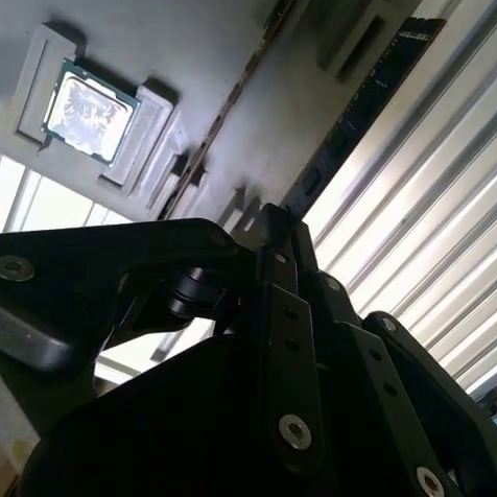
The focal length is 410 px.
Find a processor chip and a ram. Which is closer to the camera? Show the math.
Processor chip: at (90, 111), depth ≈ 19.1 cm
Ram: at (371, 111), depth ≈ 13.4 cm
Depths: 13.4 < 19.1
Answer: ram
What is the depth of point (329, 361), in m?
0.094
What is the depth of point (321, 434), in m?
0.064
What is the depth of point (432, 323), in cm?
28.3
